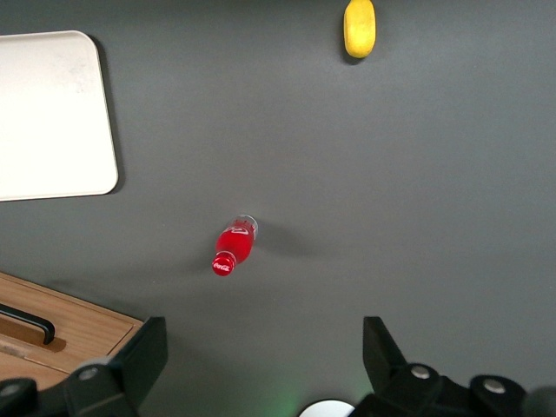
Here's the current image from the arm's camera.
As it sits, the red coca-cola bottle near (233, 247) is 19.0 cm tall.
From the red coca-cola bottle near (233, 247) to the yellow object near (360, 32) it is 36.4 cm.
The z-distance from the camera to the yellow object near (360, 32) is 49.0 cm.
